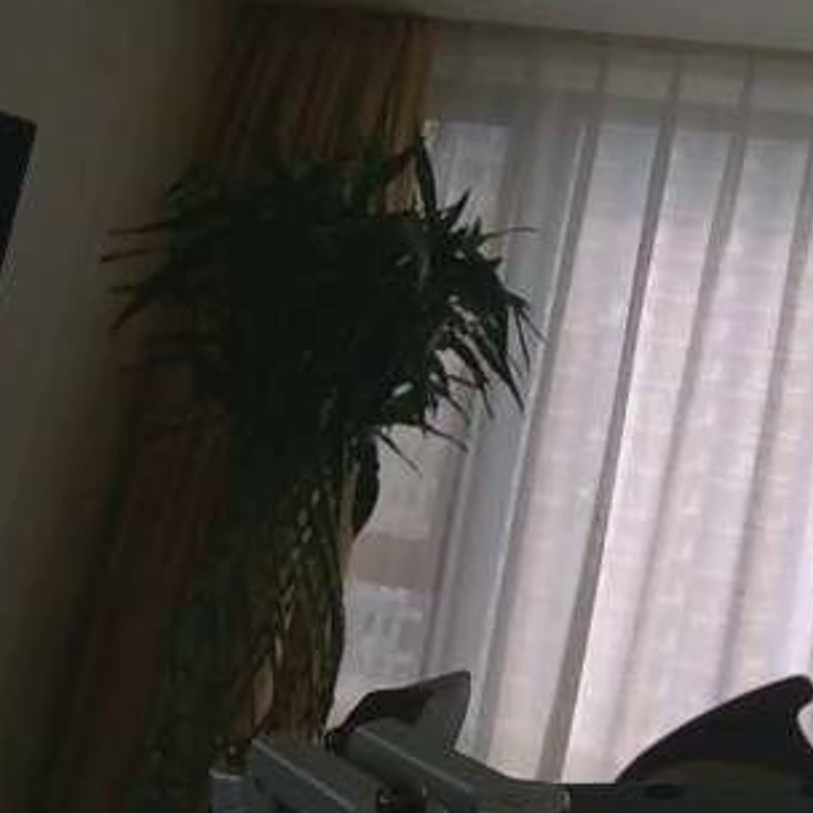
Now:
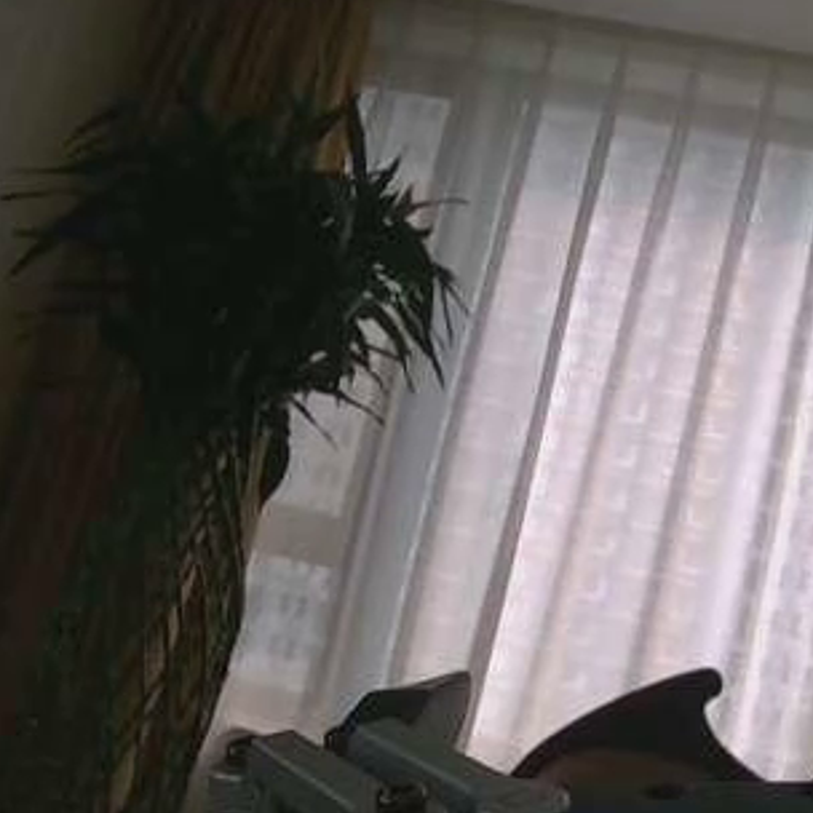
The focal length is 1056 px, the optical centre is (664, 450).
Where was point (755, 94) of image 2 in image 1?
[810, 99]
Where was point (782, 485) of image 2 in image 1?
out of view
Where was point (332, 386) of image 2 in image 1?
[417, 418]
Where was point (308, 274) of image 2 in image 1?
[388, 311]
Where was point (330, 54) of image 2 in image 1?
[393, 93]
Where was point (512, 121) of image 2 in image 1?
[571, 144]
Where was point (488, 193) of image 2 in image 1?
[552, 216]
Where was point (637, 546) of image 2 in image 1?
[719, 555]
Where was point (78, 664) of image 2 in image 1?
[194, 698]
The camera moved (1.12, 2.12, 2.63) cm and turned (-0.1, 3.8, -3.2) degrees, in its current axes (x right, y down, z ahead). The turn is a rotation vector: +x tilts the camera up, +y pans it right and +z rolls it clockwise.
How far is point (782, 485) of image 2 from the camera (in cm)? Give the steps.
In image 1: out of view, so can't triangulate
Depth by eye ≈ 242.1 cm
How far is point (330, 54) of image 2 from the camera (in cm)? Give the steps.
In image 1: (393, 93)
Lens distortion: small
Corrected for the turn = (393, 93) rotated by (0.1, -3.8, 3.2) degrees = (338, 67)
Parallax in y = 67 - 54 = 13 px
Pixels from centre = 67 - 450 = -383 px
Depth = (focal length · move down - pixels from centre · move ahead) / parallax = (1056 · 2.12 - (-383) · 2.63) / 13 = (2238.72 - (-1007.29)) / 13 = 3246.01 / 13 = 249.7 cm
